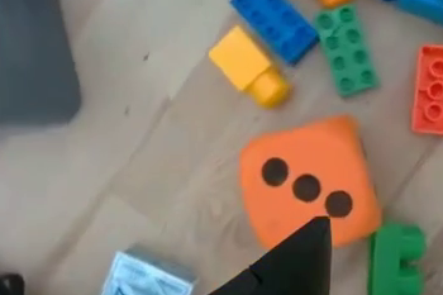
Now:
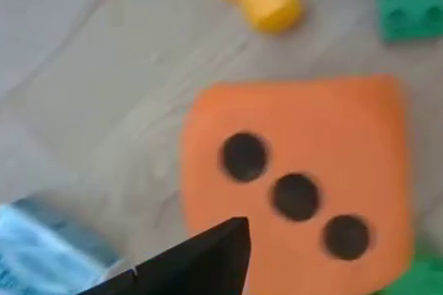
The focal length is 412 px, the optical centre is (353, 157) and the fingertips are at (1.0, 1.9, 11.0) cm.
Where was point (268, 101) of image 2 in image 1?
[282, 139]
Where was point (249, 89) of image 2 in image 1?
[271, 134]
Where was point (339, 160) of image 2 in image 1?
[325, 162]
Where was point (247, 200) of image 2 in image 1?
[281, 196]
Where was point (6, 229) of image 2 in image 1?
[123, 269]
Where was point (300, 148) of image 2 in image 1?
[303, 161]
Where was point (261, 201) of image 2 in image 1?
[289, 194]
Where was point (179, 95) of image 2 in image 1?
[221, 158]
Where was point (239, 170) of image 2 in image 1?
[273, 179]
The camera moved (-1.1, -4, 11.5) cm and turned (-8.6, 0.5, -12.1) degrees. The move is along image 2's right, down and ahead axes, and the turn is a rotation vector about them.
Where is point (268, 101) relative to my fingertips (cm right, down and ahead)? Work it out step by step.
Same point in image 1: (282, 139)
Lens distortion: small
With the camera's turn undone = (282, 139) rotated by (8.6, -0.5, 12.1) degrees = (289, 61)
Shift in y = 61 - 101 = -40 px
Pixels from centre = 61 - 157 = -96 px
Depth = (focal length * move down - pixels from centre * move ahead) / shift = (412 * (-4) - (-96) * 11.5) / (-40) = (-1648 - (-1104)) / (-40) = -544 / (-40) = 13.6 cm
Right of the camera = (x - centre x) * depth / focal length = (268 - 353) * 13.6 / 412 = -2.8 cm
Down from the camera = (y - centre y) * depth / focal length = (101 - 157) * 13.6 / 412 = -1.8 cm
From the fingertips = (right, down, depth) - fingertips = (-2.8, -1.8, 13.6) - (1.0, 1.9, 11.0) = (-3.8, -3.7, 2.6) cm
Is that point where the fingertips would close? no
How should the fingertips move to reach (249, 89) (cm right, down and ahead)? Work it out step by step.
Same point in image 1: (271, 134)
Lens distortion: small
With the camera's turn undone = (271, 134) rotated by (8.6, -0.5, 12.1) degrees = (279, 54)
Shift in y = 54 - 89 = -35 px
Pixels from centre = 54 - 157 = -103 px
Depth = (focal length * move down - pixels from centre * move ahead) / shift = (412 * (-4) - (-103) * 11.5) / (-35) = (-1648 - (-1184.5)) / (-35) = -463.5 / (-35) = 13.2 cm
Right of the camera = (x - centre x) * depth / focal length = (249 - 353) * 13.2 / 412 = -3.3 cm
Down from the camera = (y - centre y) * depth / focal length = (89 - 157) * 13.2 / 412 = -2.2 cm
From the fingertips = (right, down, depth) - fingertips = (-3.3, -2.2, 13.2) - (1.0, 1.9, 11.0) = (-4.3, -4.1, 2.2) cm
Is that point where the fingertips would close? no
